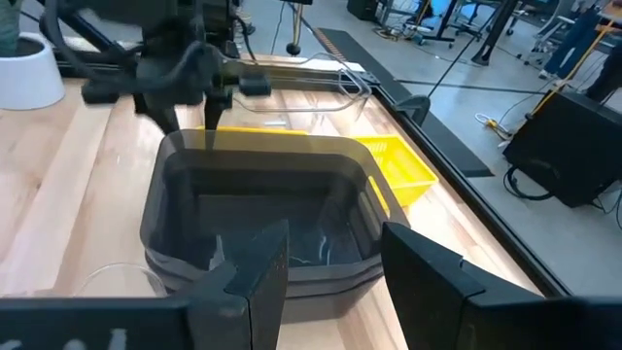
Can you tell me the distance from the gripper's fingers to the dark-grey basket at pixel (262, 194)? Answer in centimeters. around 25.2 centimeters
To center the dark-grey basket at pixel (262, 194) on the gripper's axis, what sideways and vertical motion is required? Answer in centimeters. left: 6.3 centimeters; down: 8.7 centimeters
